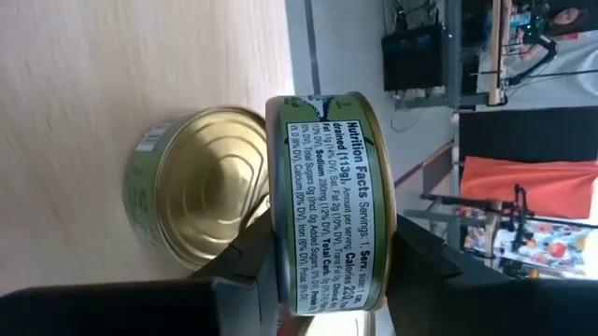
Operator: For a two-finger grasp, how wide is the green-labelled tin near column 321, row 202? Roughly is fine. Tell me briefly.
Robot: Around 0.03 m, I'd say.
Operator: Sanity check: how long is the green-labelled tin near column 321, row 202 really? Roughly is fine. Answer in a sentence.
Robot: I make the green-labelled tin near column 321, row 202 about 0.07 m.
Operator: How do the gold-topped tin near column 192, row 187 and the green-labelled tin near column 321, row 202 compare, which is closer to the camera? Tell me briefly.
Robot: The green-labelled tin.
